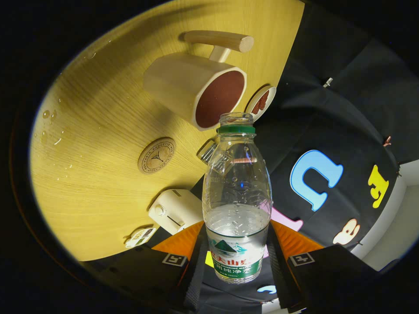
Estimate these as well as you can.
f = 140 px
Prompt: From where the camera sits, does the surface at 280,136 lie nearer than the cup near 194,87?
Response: no

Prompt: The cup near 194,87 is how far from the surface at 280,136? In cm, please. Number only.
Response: 68.5

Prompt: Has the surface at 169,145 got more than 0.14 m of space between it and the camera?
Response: yes

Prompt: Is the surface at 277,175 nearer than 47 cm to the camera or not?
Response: no

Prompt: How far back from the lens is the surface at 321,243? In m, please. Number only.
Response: 0.490

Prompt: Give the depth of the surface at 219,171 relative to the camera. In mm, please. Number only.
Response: 103

